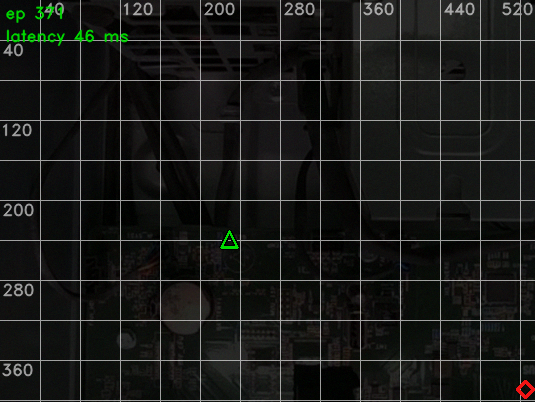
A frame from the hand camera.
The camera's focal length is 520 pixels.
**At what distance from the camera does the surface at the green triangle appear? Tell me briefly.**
Close to 20.7 cm.

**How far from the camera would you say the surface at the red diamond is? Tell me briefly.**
Close to 20.4 cm.

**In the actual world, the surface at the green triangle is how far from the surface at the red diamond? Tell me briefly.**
Close to 12.9 cm.

